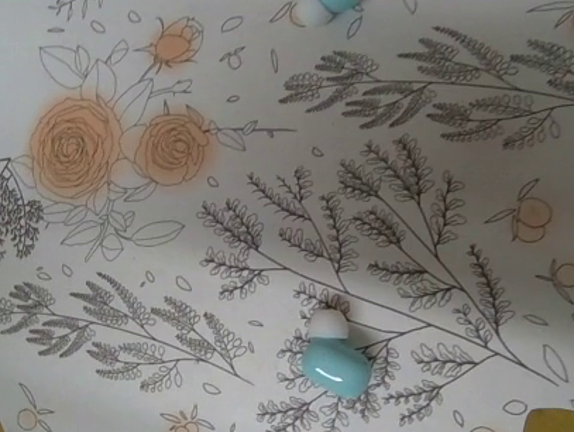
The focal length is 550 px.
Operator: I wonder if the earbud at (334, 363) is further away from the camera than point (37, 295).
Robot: No.
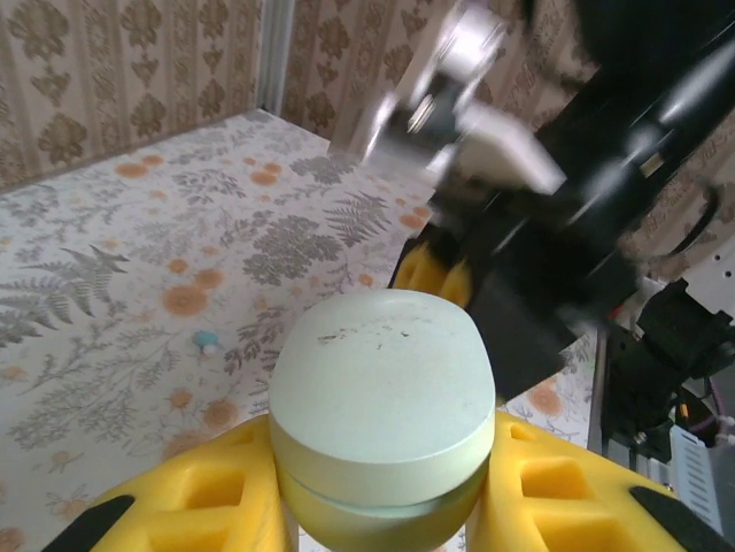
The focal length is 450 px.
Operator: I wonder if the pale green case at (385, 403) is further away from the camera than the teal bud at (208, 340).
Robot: No.
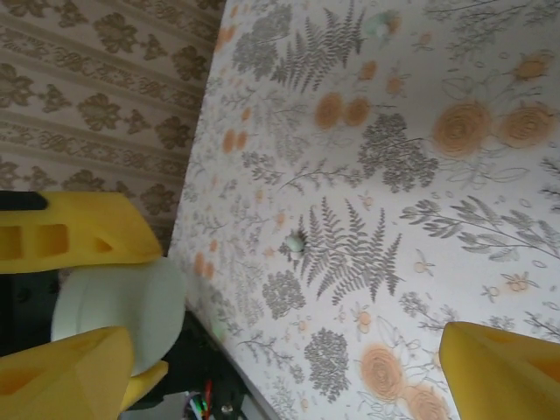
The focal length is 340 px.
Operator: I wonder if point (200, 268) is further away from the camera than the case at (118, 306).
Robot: Yes.
